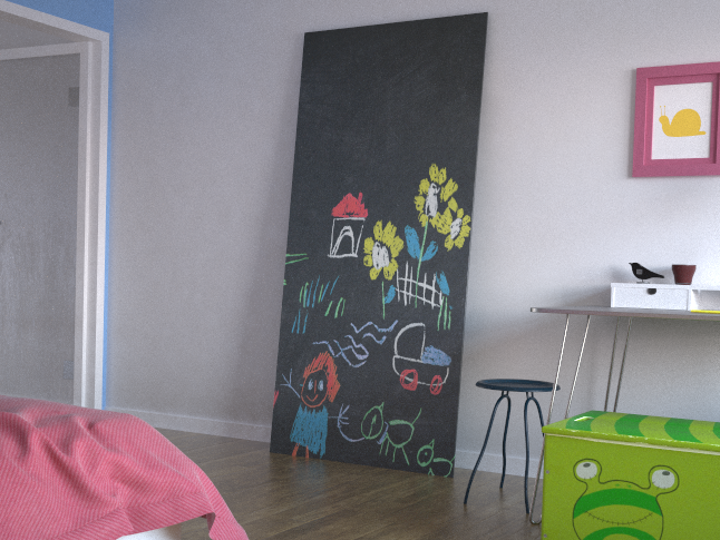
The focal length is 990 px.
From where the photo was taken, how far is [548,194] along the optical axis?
4.20 m

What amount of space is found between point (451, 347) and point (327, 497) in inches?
35.3

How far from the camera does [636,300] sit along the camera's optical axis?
380 cm

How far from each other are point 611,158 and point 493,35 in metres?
0.78

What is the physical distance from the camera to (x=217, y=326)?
201 inches

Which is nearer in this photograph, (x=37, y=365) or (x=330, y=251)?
(x=330, y=251)

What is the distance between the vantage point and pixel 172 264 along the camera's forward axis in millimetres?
5266

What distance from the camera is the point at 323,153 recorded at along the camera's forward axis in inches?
184

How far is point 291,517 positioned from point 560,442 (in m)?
1.05

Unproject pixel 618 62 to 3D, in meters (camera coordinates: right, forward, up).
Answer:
(1.06, 4.07, 0.85)

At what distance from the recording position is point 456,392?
4.19m

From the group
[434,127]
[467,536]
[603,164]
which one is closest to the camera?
[467,536]

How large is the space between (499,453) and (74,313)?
8.37 feet

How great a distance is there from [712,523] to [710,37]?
2.08 metres

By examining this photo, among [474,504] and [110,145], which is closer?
[474,504]

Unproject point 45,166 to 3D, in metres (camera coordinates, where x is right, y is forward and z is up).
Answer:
(-1.76, 5.58, 0.58)

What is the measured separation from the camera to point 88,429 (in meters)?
2.62

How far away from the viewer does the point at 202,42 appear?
5.19 metres

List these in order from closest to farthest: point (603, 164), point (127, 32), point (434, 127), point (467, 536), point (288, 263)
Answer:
point (467, 536) → point (603, 164) → point (434, 127) → point (288, 263) → point (127, 32)

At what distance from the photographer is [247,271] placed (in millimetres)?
5011

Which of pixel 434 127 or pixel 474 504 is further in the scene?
pixel 434 127

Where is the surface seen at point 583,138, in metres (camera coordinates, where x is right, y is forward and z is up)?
(0.93, 4.13, 0.55)

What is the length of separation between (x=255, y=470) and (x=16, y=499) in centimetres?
199
